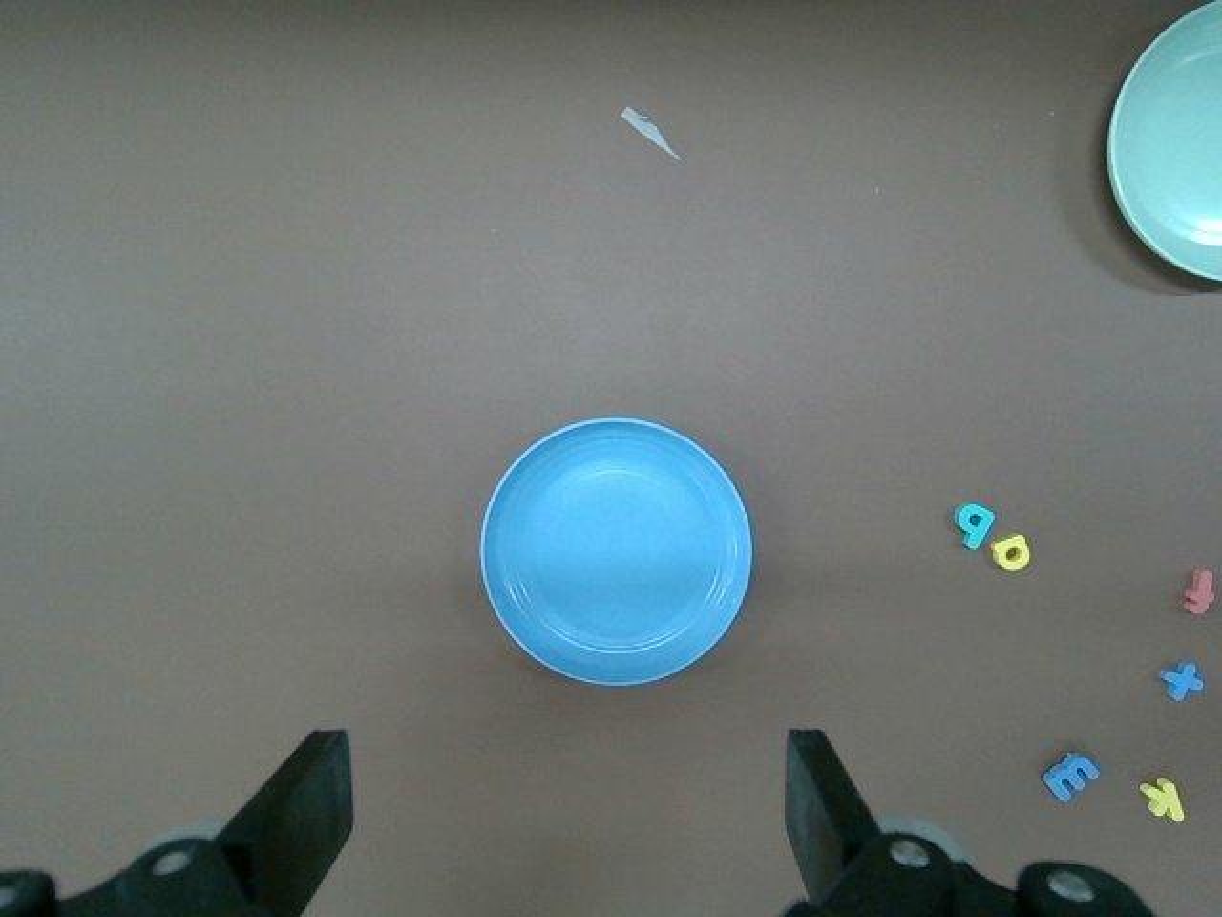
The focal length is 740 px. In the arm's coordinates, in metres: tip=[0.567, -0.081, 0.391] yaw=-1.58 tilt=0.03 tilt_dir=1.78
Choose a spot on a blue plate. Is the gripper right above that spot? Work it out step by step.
Blue plate: pixel (617, 533)
Going straight down, the gripper lands at: (618, 500)
Gap right in the image ≈ -0.002 m
Gap up in the image ≈ -0.025 m
Image right, in the arm's axes = (cos(yaw), sin(yaw)) = (cos(-1.58), sin(-1.58)) = (-0.009, -1.000)
Image up, in the arm's axes = (-sin(yaw), cos(yaw)) = (1.000, -0.009)
Move = gap right × image right + gap up × image up = -0.002 × (-0.009, -1.000) + (-0.025) × (1.000, -0.009) = (-0.025, 0.002) m
New position = tip + move = (0.567, -0.081) + (-0.025, 0.002) = (0.542, -0.079) m
Distance to move = √((-0.025)² + 0.002²) = 0.025 m
Lined up (within 0.02 m)? 0.025 ≥ 0.02, so no
